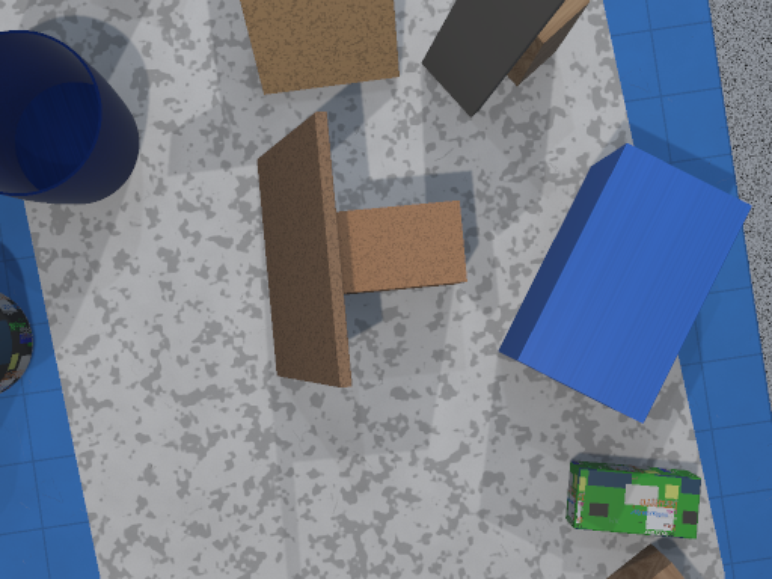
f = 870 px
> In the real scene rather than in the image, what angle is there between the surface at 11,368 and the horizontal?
90 deg
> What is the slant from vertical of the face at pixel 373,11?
32 deg
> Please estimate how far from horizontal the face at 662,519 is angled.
0 deg
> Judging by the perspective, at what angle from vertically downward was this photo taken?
1 deg
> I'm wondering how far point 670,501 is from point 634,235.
16.2 cm
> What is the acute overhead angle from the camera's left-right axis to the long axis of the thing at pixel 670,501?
5 deg
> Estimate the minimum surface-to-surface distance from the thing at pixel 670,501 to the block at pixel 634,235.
3.5 cm
